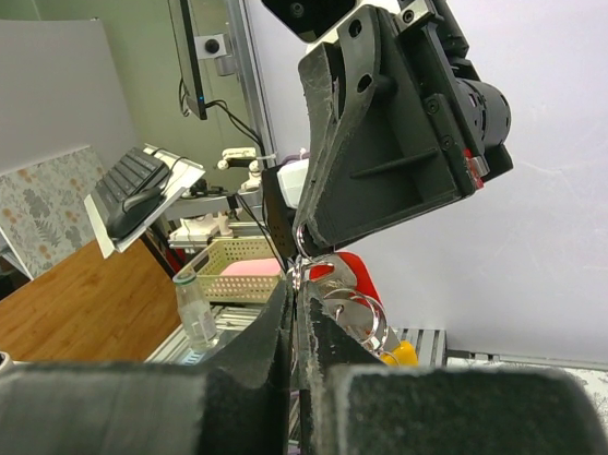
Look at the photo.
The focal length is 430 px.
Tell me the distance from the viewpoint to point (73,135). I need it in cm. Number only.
226.3
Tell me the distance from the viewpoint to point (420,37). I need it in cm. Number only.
20.8
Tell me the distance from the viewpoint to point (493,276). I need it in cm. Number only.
74.3
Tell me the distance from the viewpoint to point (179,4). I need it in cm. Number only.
58.9
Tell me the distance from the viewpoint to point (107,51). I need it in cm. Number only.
254.9
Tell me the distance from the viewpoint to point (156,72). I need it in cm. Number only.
247.9
